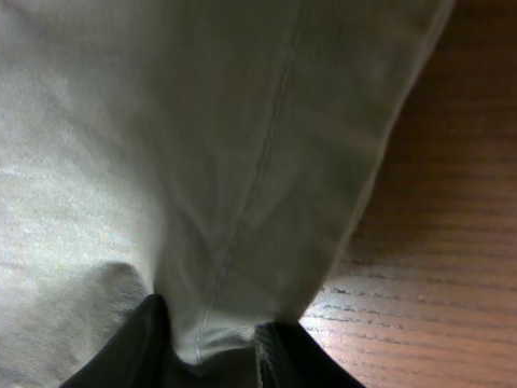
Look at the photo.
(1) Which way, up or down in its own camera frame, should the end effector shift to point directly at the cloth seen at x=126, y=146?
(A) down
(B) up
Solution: B
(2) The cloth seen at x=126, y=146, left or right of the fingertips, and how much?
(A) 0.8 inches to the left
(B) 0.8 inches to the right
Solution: A
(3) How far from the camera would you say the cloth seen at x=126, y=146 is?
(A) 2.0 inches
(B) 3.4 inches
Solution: B
